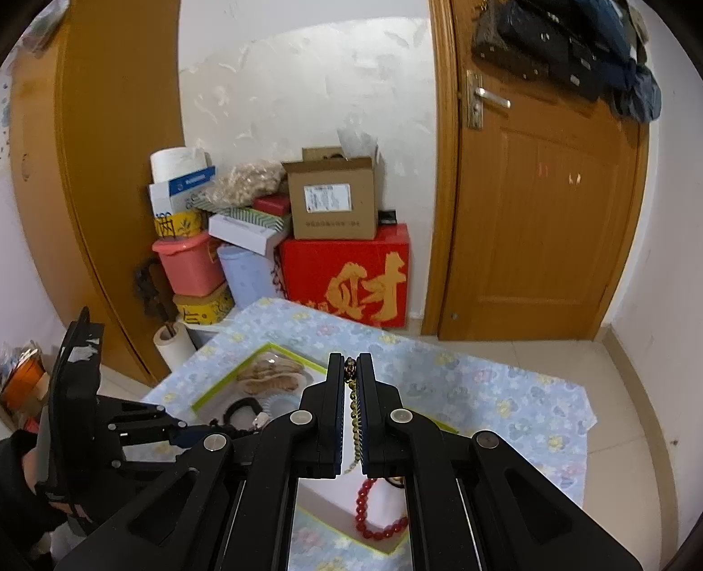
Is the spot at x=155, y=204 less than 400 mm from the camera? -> no
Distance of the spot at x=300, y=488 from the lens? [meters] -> approximately 0.225 m
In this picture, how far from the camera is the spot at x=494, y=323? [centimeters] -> approximately 101.5 cm
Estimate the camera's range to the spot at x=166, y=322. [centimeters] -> approximately 83.8 cm
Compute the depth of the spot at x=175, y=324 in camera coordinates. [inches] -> approximately 34.0 in
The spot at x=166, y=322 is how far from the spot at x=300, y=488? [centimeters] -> approximately 87.2 cm
